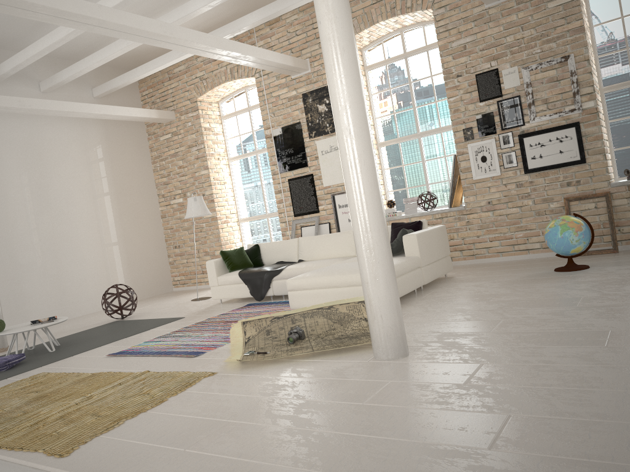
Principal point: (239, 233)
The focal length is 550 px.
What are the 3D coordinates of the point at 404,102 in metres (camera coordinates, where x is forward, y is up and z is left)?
(8.97, 2.13, -2.70)

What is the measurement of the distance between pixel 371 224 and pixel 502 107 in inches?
192

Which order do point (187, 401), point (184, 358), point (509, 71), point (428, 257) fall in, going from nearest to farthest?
1. point (187, 401)
2. point (184, 358)
3. point (428, 257)
4. point (509, 71)

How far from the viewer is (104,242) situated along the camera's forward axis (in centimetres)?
1050

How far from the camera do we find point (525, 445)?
2212mm

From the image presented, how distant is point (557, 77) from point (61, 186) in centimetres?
793

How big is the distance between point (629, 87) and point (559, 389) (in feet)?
20.5

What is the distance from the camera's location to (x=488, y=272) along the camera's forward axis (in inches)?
270

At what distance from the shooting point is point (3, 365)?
5.69 meters

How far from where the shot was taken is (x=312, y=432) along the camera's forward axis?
2.71m

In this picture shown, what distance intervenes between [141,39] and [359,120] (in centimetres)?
379

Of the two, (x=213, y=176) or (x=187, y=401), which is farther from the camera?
(x=213, y=176)

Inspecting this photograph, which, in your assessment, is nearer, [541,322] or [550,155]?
[541,322]

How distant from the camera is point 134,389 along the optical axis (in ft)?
13.5

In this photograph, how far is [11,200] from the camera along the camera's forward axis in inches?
360

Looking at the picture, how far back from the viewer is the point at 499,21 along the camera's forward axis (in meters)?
7.37

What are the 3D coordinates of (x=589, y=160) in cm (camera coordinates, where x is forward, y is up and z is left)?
(692, 92, -442)

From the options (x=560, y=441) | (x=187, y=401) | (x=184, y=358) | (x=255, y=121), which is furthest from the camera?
(x=255, y=121)

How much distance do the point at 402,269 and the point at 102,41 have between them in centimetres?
690

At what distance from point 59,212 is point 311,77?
5.01 m

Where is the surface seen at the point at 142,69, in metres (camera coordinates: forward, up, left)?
(9.83, 2.93, 1.74)

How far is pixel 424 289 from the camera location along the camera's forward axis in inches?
252

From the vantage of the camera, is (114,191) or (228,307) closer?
(228,307)
